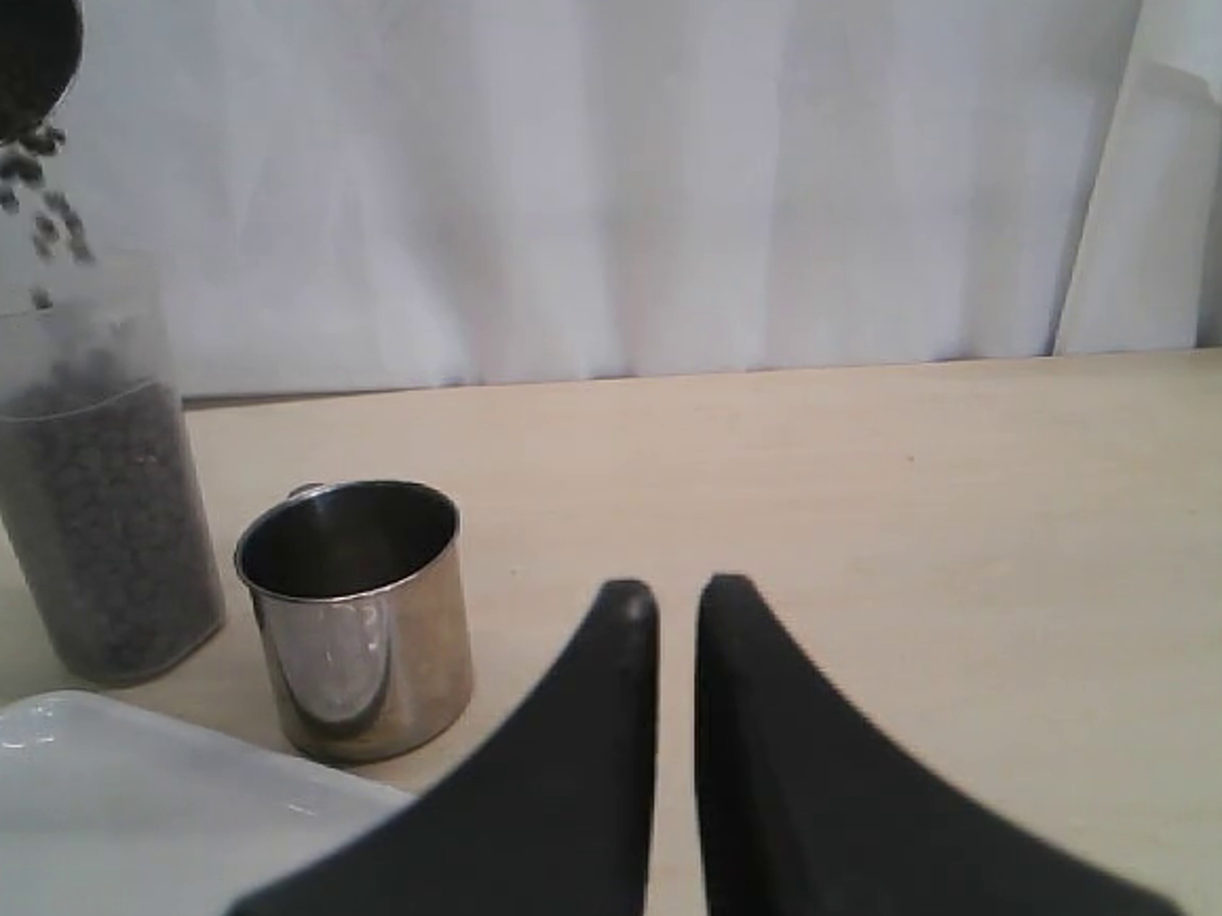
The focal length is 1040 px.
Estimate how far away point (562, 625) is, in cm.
47.9
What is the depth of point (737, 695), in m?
0.088
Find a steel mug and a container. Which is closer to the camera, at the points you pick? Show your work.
Steel mug: at (351, 573), depth ≈ 44.2 cm
Container: at (79, 435), depth ≈ 39.5 cm
Compare the depths: 39.5 < 44.2
Closer: container
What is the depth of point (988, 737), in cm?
41.0
